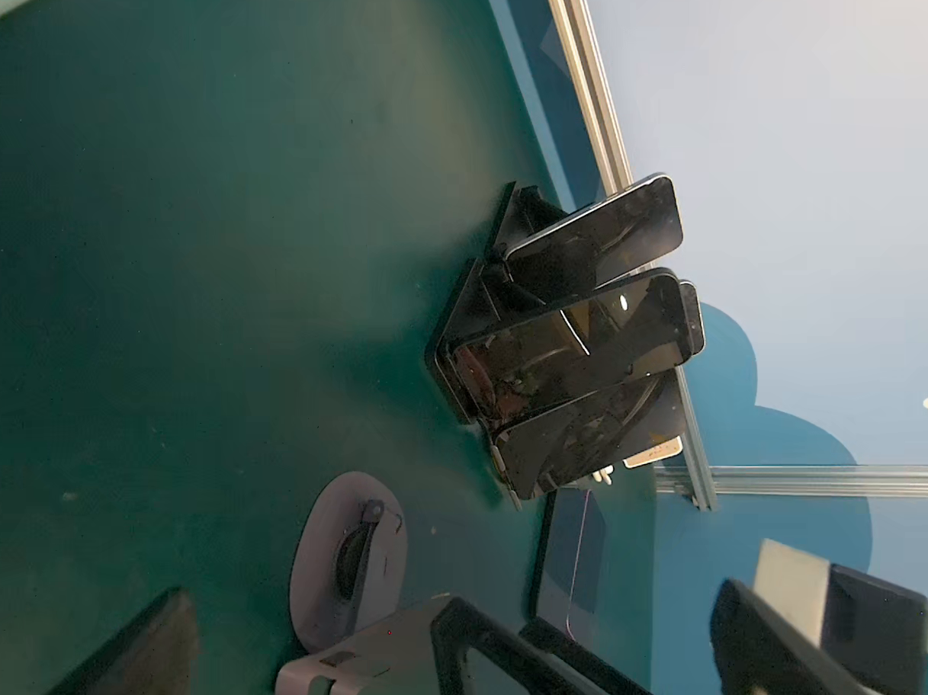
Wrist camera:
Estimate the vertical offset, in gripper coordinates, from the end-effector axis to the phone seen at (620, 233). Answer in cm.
4.8 cm down
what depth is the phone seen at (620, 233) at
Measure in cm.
approximately 40.9 cm
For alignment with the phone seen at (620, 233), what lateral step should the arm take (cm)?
13.7 cm right
